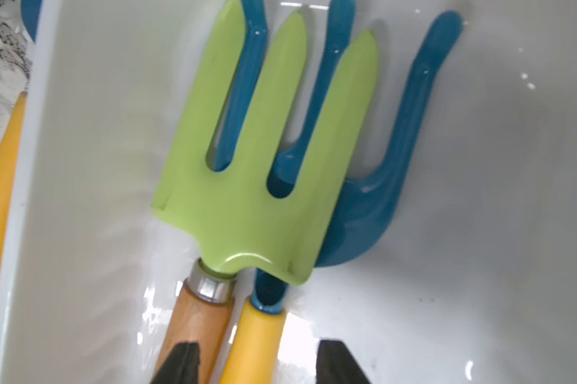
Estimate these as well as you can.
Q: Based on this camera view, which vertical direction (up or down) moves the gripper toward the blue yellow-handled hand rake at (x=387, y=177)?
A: Up.
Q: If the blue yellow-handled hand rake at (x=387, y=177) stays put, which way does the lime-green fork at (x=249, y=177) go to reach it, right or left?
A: Right.
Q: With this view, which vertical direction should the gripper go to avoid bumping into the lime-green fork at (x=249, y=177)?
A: Down.
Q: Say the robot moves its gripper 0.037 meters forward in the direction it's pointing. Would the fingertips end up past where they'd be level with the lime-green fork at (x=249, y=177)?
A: No.
